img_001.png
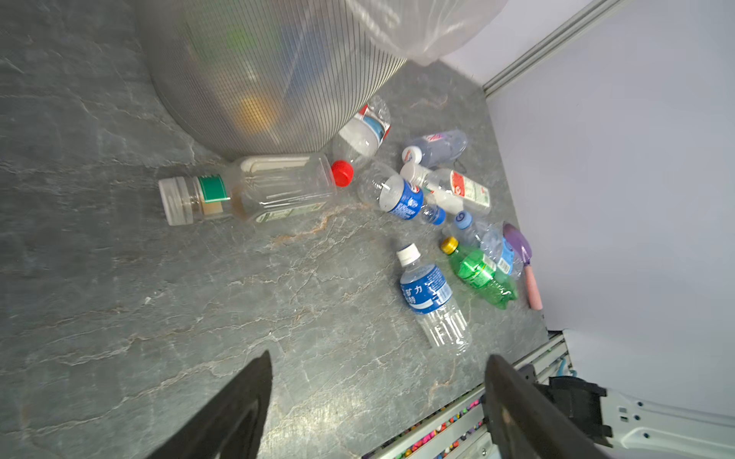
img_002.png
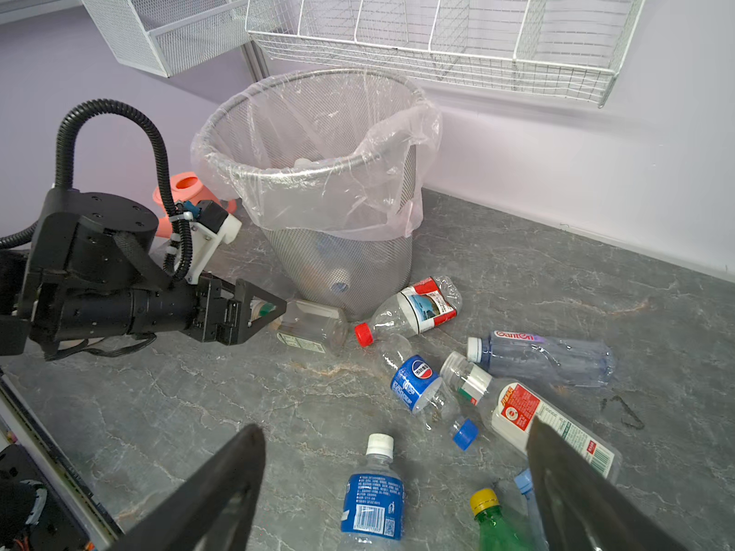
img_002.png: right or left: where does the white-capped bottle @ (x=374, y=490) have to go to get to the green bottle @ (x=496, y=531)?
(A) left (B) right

B

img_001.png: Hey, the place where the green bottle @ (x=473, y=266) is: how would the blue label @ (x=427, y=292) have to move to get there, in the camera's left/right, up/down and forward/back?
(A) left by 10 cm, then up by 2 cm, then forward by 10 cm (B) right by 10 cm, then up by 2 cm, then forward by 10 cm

B

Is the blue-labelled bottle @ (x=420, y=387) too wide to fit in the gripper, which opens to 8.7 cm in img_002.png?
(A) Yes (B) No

B

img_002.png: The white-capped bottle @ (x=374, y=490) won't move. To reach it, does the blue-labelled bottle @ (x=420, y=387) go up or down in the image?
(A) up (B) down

B

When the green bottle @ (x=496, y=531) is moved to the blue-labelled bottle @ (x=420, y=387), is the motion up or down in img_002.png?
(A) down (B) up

B

